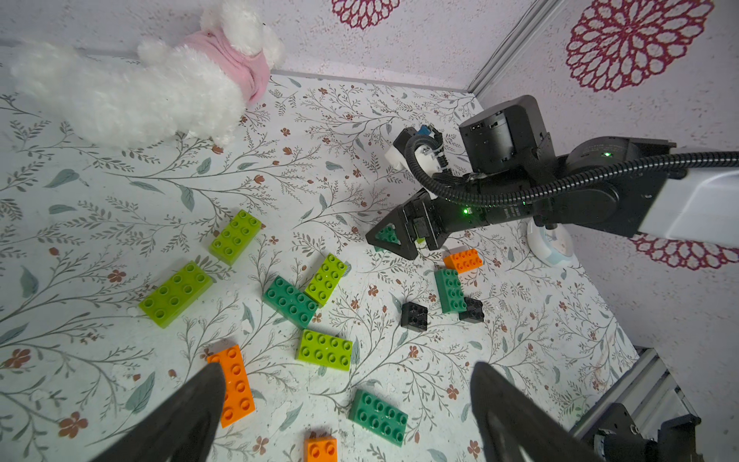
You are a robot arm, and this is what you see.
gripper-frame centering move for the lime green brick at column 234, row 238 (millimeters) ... 145 to the left, 68 down
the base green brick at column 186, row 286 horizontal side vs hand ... left
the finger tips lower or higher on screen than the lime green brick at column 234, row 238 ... lower
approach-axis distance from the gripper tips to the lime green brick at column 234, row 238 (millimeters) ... 222
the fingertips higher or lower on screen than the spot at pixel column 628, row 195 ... lower
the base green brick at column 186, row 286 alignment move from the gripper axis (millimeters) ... 181 to the left, 93 down
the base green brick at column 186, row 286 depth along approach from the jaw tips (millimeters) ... 165
